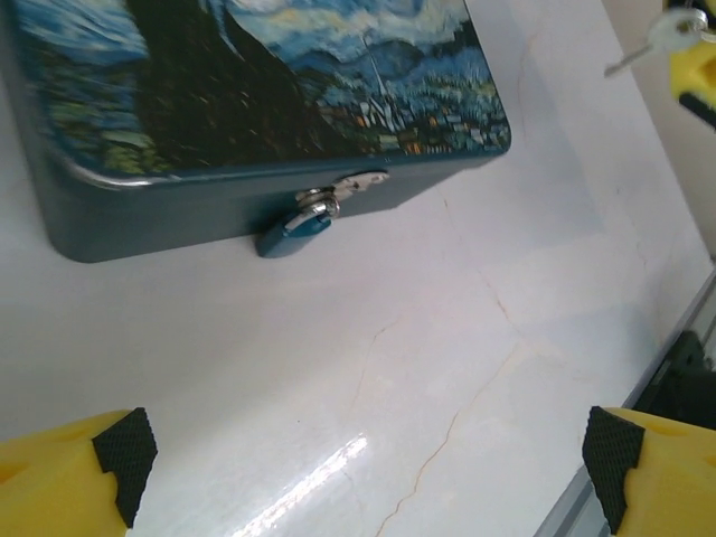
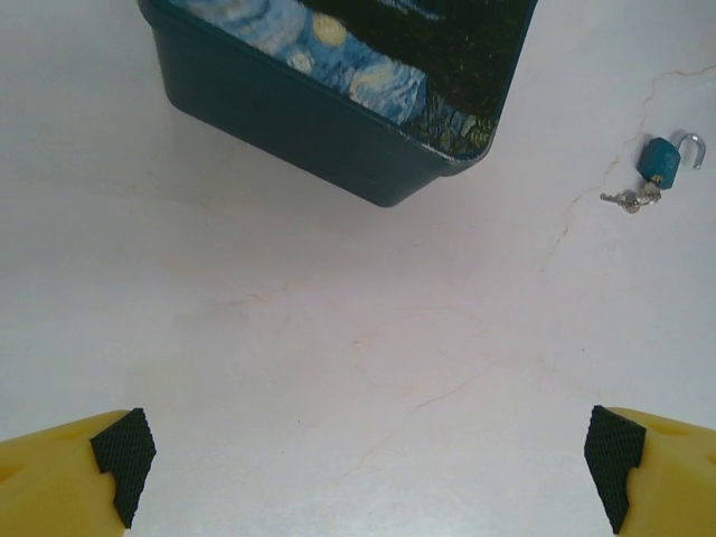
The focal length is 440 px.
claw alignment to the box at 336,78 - left by 10 mm, up by 63 mm
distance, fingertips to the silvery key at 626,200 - 261 mm
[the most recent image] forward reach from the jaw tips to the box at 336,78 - 88 mm
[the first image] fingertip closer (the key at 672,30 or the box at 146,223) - the box
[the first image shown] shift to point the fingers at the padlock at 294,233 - left by 28 mm, up by 7 mm
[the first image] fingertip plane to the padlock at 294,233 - 92 mm
